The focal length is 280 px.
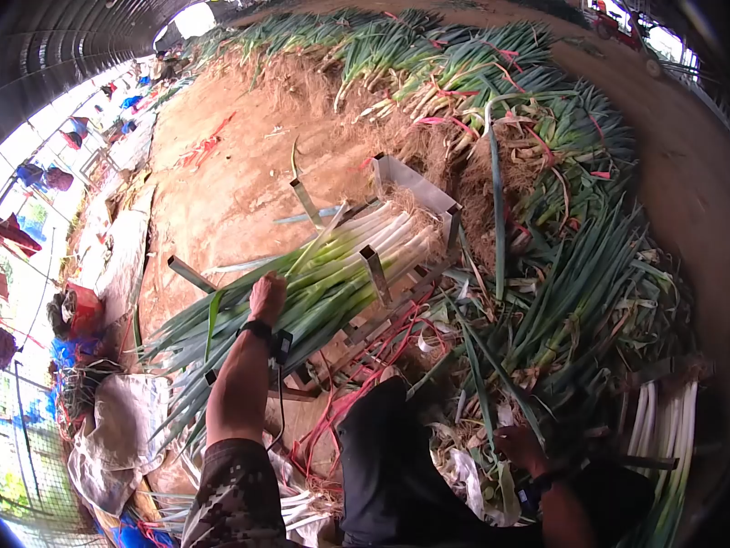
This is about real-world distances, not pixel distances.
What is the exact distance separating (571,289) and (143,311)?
185.8cm

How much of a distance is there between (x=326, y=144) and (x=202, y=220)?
0.787 meters

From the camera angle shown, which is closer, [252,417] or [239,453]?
[239,453]

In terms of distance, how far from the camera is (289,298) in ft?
2.122

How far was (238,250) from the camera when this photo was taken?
3.830ft

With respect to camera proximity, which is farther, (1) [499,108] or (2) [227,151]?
(2) [227,151]

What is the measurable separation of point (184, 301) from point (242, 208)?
1.778ft

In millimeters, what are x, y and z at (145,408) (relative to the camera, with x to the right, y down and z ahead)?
(-1008, 632, 883)

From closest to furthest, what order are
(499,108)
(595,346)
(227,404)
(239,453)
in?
(239,453)
(227,404)
(595,346)
(499,108)

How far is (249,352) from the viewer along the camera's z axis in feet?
1.268

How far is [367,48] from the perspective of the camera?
125.0 cm

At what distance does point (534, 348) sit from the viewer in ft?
2.384

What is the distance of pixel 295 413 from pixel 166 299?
0.891m

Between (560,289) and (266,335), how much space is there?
82.6 centimetres

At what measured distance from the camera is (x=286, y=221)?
3.785 feet

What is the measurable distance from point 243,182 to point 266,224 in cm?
39.7

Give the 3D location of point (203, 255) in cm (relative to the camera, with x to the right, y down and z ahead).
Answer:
(-79.0, -9.0, 120.4)

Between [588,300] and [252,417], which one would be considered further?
[588,300]

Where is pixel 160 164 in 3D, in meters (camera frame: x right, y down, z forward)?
(-1.810, -0.979, 1.866)

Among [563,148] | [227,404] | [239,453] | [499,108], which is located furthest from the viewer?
[499,108]

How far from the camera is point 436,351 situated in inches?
32.10

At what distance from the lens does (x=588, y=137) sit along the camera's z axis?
719 mm

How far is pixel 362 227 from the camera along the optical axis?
801mm
